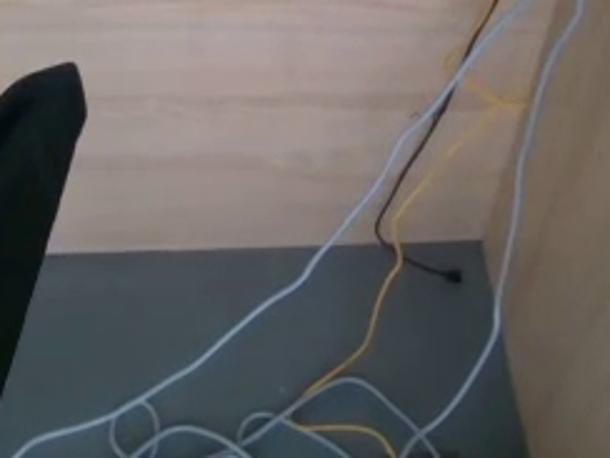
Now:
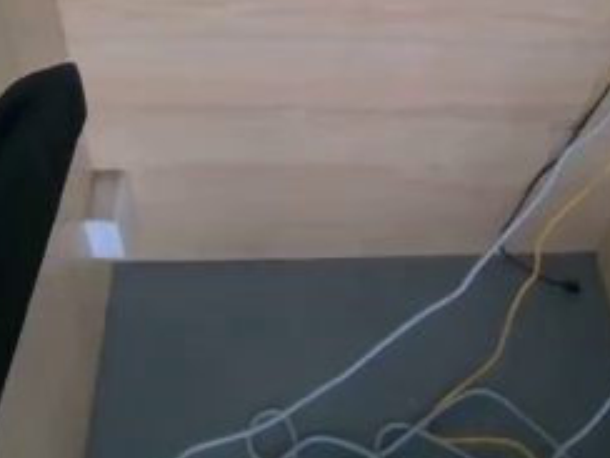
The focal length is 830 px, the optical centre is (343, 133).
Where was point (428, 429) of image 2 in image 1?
[292, 417]
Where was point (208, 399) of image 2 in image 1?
[76, 385]
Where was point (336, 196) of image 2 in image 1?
[205, 186]
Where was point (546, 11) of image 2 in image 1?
out of view
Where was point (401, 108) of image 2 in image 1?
[252, 97]
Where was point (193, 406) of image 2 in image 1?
[60, 392]
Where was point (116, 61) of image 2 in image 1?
out of view
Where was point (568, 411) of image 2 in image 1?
[435, 400]
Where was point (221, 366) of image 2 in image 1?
[92, 353]
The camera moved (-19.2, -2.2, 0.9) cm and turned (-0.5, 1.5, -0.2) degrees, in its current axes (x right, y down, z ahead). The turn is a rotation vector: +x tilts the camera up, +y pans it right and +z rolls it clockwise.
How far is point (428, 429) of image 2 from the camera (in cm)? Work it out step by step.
Same point in image 1: (292, 417)
Lens distortion: small
Without the rotation = (292, 417) rotated by (0.5, -1.5, 0.2) degrees = (269, 409)
Parallax in x = 269 - 428 = -159 px
Pixels from centre = 269 - 343 = -74 px
Depth = (focal length · move right - pixels from centre · move ahead) / parallax = (830 · (-19.2) - (-74) · 0.9) / (-159) = (-15936 - (-66.6)) / (-159) = -15869.4 / (-159) = 99.8 cm
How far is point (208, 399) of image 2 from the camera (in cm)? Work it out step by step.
Same point in image 1: (76, 385)
Lens distortion: small
Without the rotation = (76, 385) rotated by (0.5, -1.5, 0.2) degrees = (52, 378)
Parallax in x = 52 - 208 = -156 px
Pixels from centre = 52 - 343 = -291 px
Depth = (focal length · move right - pixels from centre · move ahead) / parallax = (830 · (-19.2) - (-291) · 0.9) / (-156) = (-15936 - (-261.9)) / (-156) = -15674.1 / (-156) = 100.5 cm
